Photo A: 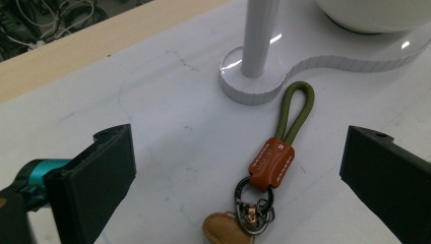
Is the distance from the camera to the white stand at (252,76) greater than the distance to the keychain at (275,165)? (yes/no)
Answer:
yes
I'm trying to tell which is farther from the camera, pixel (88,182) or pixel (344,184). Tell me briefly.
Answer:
The more distant is pixel (344,184).
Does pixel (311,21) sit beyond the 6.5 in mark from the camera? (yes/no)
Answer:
yes
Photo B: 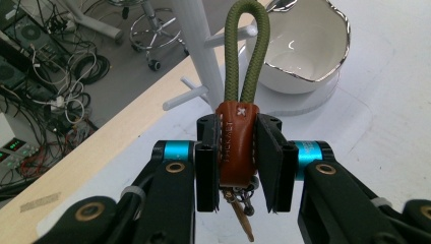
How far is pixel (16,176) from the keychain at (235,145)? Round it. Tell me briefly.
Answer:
Roughly 58 in.
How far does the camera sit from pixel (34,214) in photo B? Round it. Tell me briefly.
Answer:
Looks like 14 in.
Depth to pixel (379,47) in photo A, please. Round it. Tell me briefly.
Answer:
8 in.
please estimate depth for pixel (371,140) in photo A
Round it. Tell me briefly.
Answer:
The camera is 3 in from pixel (371,140) in photo A.
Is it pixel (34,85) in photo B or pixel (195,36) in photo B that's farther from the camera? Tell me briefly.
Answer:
Pixel (34,85) in photo B is further away.
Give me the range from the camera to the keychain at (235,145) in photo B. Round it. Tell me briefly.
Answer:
Roughly 4 in from the viewpoint.
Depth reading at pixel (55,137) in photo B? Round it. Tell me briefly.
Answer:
It's roughly 46 in from the lens.
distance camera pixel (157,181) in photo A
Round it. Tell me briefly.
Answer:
Approximately 7 in.
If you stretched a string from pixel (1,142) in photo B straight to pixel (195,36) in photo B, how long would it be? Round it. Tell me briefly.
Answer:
Close to 52 in.
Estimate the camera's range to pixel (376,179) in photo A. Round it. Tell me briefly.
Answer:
Roughly 3 in from the viewpoint.
